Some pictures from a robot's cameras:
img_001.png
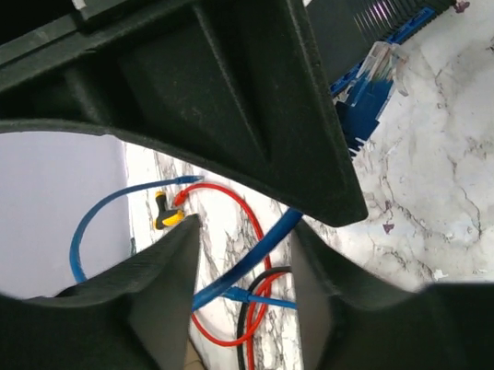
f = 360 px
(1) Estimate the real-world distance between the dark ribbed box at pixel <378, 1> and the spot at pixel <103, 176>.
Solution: About 55.9cm.
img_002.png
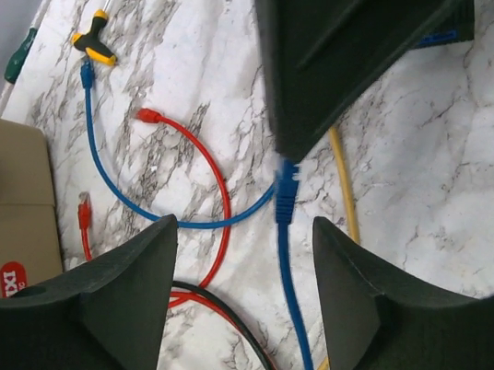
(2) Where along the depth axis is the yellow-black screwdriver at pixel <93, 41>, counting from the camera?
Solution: About 42.9cm.
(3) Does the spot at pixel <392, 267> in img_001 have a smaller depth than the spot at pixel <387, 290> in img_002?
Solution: No.
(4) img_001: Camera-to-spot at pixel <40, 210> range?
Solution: About 59.2cm.
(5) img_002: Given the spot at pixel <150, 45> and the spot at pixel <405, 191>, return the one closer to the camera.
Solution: The spot at pixel <405, 191>.
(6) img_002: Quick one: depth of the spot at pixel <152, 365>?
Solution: About 11.6cm.
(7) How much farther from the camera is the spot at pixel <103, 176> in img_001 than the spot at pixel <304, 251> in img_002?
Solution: 36.2cm.
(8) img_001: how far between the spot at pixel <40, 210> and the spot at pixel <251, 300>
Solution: About 41.1cm.
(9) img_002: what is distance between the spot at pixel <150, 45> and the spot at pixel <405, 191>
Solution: About 30.6cm.
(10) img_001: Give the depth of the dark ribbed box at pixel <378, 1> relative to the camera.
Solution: About 22.8cm.
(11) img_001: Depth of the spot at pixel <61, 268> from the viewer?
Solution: About 60.4cm.
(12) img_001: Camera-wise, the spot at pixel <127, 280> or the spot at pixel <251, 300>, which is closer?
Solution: The spot at pixel <127, 280>.
